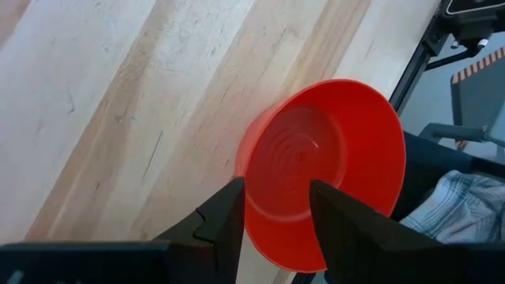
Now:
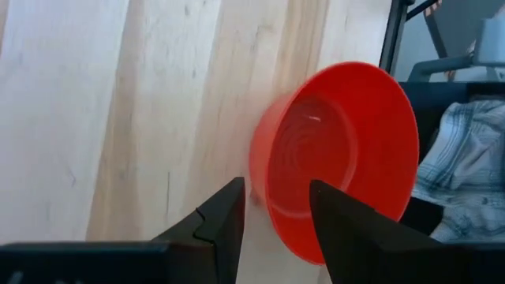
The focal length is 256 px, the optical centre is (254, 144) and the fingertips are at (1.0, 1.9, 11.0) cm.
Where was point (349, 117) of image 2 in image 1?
[343, 137]
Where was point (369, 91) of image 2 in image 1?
[369, 118]
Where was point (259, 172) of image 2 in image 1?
[242, 163]
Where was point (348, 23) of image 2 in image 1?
[370, 52]
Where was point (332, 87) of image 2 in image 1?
[333, 101]
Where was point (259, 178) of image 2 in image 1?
[241, 170]
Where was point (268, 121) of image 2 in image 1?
[264, 116]
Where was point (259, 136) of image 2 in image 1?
[252, 128]
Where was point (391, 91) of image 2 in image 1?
[389, 119]
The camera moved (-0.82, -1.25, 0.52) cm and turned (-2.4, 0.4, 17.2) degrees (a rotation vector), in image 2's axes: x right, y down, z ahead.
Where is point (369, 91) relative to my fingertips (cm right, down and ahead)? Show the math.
In image 1: (369, 118)
Lens distortion: small
Corrected for the turn = (369, 118) rotated by (2.4, -0.4, -17.2) degrees = (353, 75)
Parallax in x = 353 − 369 = -16 px
Pixels from centre = 353 − 254 = 99 px
Depth = (focal length × move right − pixels from centre × move ahead) / parallax = (256 × (-0.82) − 99 × 0.52) / (-16) = (-209.92 − 51.48) / (-16) = -261.4 / (-16) = 16.3 cm
Right of the camera = (x − centre x) × depth / focal length = (369 − 254) × 16.3 / 256 = 7.3 cm
Down from the camera = (y − centre y) × depth / focal length = (91 − 144) × 16.3 / 256 = -3.4 cm
Offset = (right, down, depth) − fingertips = (7.3, -3.4, 16.3) − (1.0, 1.9, 11.0) = (6.3, -5.3, 5.3) cm
Between the fingers? no
